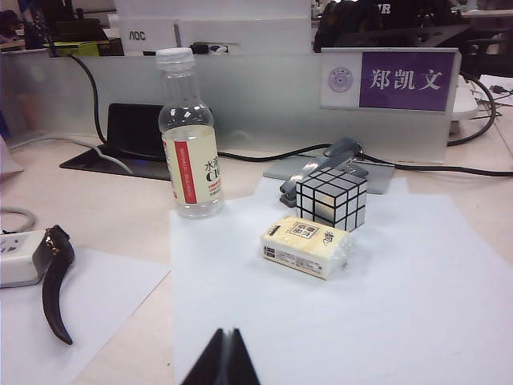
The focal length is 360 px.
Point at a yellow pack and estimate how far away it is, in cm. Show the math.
Pixel: (306, 245)
Edges: (265, 232), (347, 259)
Span in the image = √((347 − 265)² + (259 − 232)²) = 86 px
Real span ≈ 8.6 cm
Depth = focal length × real span / span in the image = 360 × 8.6 / 86 = 36.0 cm
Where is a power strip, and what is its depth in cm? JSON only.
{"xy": [15, 255], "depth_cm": 36.5}
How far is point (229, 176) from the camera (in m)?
0.578
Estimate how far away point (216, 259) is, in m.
0.394
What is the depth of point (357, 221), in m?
0.427
